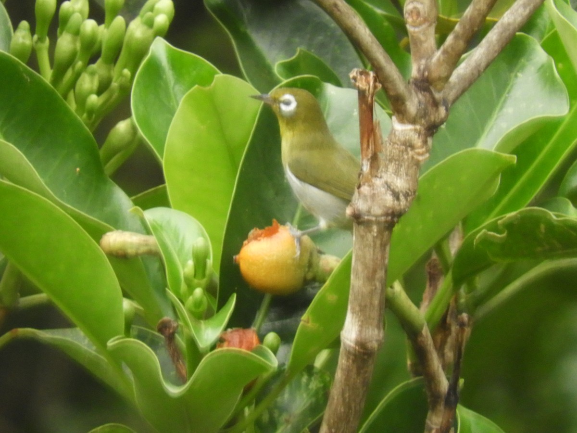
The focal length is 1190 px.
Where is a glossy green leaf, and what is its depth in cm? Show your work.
Pixel: (278, 187)
Opposite edges: (222, 302), (332, 85)
Span in pixels = √((332 − 222)² + (302 − 85)²) = 243 px
Real span ≈ 9.4 cm
Depth = focal length × real span / span in pixels = 1190 × 9.4 / 243 = 46.0 cm
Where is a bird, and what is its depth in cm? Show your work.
Pixel: (314, 158)
Opposite edges: (285, 87), (341, 227)
Span in pixels = √((341 − 285)² + (227 − 87)²) = 151 px
Real span ≈ 7.2 cm
Depth = focal length × real span / span in pixels = 1190 × 7.2 / 151 = 56.7 cm
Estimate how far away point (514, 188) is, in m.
0.489
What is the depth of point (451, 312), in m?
0.459
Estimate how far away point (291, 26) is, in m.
0.559
